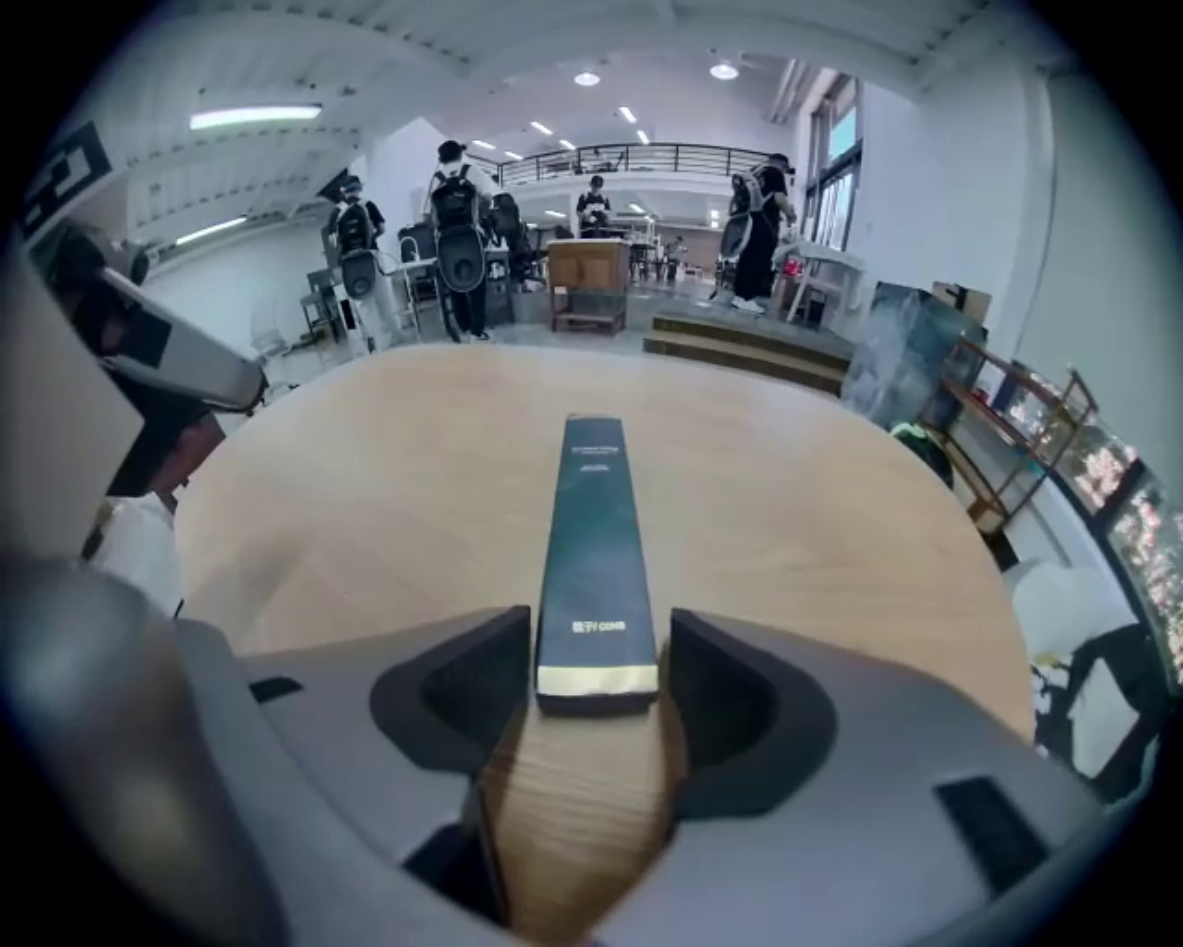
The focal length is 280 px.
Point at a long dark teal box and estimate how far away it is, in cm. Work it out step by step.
Pixel: (596, 553)
Endpoints: (546, 565), (644, 565)
Size in the image = 644 - 546 = 98 px
Actual size ≈ 3.8 cm
Depth = focal length * actual size / size in the image = 280 * 3.8 / 98 = 10.9 cm
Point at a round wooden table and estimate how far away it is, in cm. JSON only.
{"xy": [372, 481], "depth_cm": 18.3}
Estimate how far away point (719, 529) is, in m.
0.156
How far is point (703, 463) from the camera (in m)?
0.203
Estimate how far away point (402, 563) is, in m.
0.134
